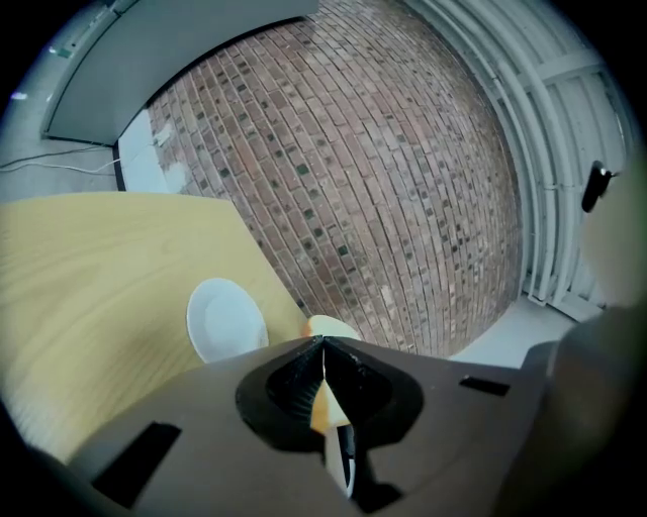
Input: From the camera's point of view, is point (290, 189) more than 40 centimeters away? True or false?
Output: true
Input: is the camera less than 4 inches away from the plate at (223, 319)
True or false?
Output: false
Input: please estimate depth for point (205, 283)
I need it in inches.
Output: about 7.7 inches
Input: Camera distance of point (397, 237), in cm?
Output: about 69.6 centimeters
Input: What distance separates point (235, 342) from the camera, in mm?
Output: about 198 millimeters
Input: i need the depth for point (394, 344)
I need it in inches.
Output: about 35.2 inches
